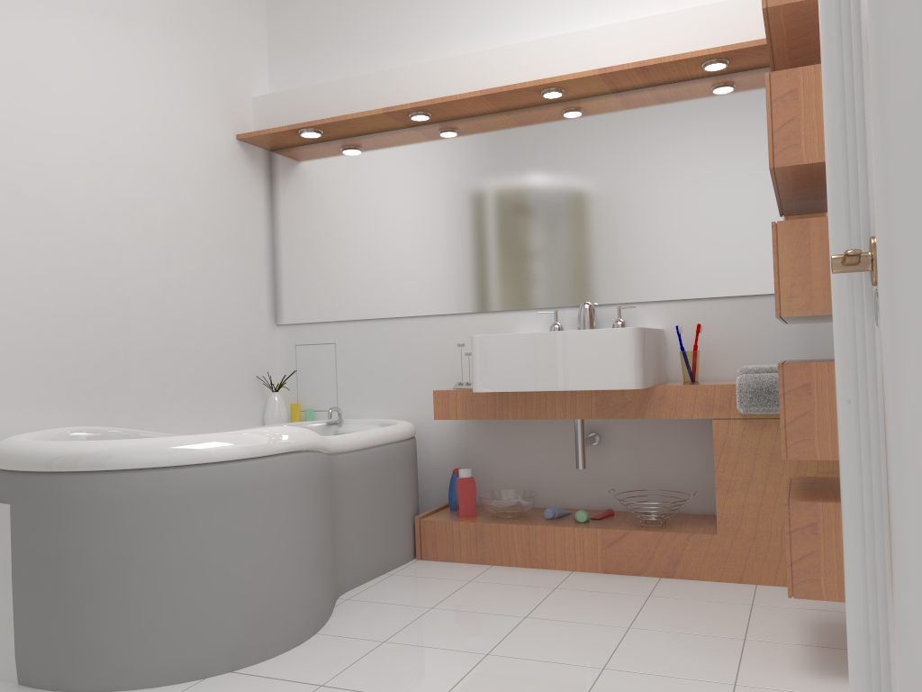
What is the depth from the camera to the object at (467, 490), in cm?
338.1
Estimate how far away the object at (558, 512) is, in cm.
332.2
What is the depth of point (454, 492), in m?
3.50
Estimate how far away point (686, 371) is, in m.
3.06
